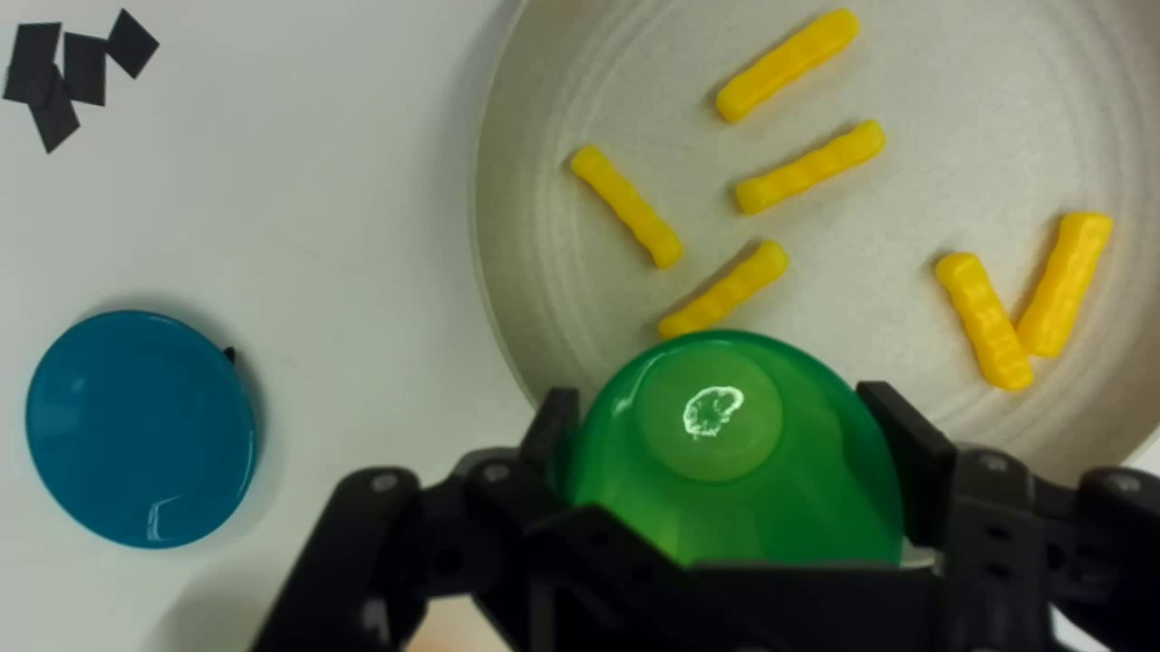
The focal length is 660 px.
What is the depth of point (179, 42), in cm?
26.1
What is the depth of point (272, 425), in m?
0.275
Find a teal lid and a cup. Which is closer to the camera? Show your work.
Teal lid: at (141, 429), depth ≈ 27.4 cm
Cup: at (771, 506), depth ≈ 13.7 cm
Depths: 13.7 < 27.4
Answer: cup
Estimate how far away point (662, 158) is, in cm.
24.3
